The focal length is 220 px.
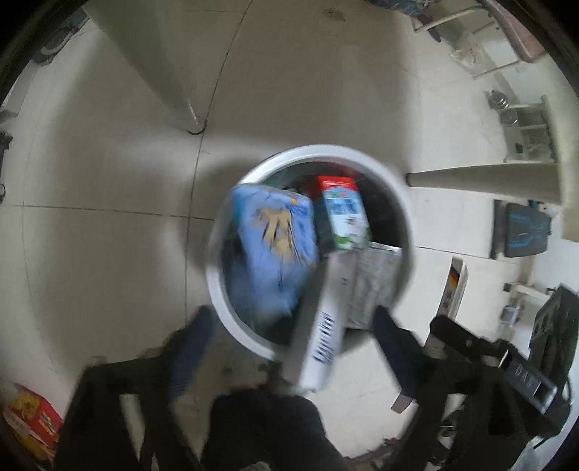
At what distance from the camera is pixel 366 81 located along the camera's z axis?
409 mm

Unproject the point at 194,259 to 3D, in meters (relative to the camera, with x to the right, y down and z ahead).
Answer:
(-0.183, 0.024, 0.388)

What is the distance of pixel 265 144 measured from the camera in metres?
0.385

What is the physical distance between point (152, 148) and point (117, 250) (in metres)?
0.214

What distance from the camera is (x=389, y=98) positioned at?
0.429 m

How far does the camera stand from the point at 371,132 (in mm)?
431

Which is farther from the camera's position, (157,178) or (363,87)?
(363,87)

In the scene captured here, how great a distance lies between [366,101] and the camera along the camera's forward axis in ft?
1.370

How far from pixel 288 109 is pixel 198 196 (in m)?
0.242

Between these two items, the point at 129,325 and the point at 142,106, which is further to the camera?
the point at 129,325

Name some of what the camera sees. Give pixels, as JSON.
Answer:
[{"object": "milk carton", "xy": [344, 214]}, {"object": "white bin", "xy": [217, 286]}, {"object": "blue packet", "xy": [271, 250]}]

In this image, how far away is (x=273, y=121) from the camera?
378mm

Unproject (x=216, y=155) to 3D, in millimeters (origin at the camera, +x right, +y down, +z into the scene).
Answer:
(-140, -166, 368)

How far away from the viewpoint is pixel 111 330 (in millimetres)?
355

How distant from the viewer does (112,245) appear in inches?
13.41

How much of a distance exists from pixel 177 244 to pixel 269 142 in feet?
0.860

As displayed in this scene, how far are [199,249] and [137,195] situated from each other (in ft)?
0.560
